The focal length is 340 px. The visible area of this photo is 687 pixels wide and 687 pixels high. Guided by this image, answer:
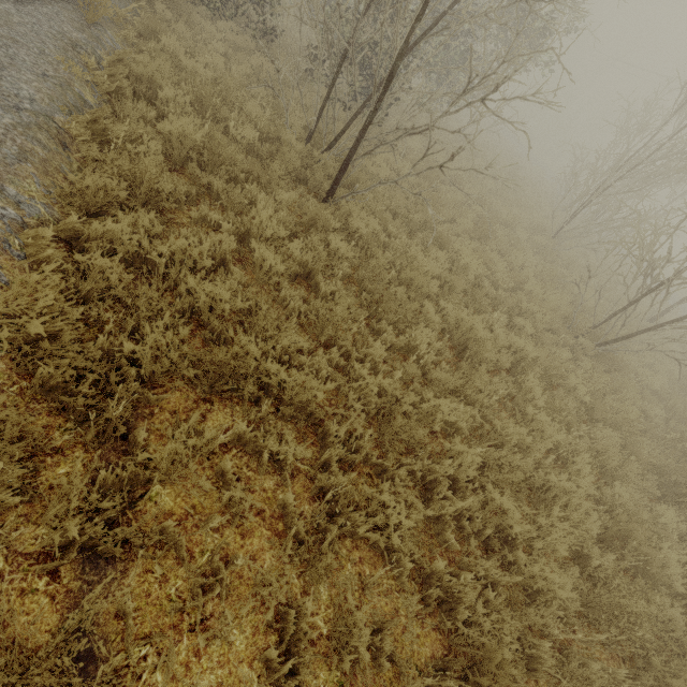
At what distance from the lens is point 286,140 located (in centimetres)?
682

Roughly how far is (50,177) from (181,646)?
4.45 meters

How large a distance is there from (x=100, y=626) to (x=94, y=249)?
2892mm

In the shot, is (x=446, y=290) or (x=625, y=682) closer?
(x=625, y=682)

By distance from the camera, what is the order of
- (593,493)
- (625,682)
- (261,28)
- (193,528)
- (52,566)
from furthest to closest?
(261,28)
(593,493)
(625,682)
(193,528)
(52,566)

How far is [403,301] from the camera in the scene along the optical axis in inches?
211

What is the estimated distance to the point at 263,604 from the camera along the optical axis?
261cm

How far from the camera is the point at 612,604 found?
3754mm

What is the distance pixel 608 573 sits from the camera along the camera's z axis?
4207 mm

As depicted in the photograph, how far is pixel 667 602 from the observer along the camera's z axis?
3.90 m

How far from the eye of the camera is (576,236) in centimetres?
1290

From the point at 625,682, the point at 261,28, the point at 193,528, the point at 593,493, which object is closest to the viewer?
the point at 193,528

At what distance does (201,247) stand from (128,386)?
1.76 metres

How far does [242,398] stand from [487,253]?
7934 mm

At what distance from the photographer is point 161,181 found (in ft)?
13.6

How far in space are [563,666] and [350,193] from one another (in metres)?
7.02

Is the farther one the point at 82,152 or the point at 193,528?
the point at 82,152

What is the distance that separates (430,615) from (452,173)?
43.4 feet

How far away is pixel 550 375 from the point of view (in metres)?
6.56

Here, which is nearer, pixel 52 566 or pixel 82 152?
pixel 52 566

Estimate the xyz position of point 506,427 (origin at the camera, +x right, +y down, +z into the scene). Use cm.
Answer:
(227, 118, 479)

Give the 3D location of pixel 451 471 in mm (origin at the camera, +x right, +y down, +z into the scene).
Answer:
(1211, 1441, 3857)
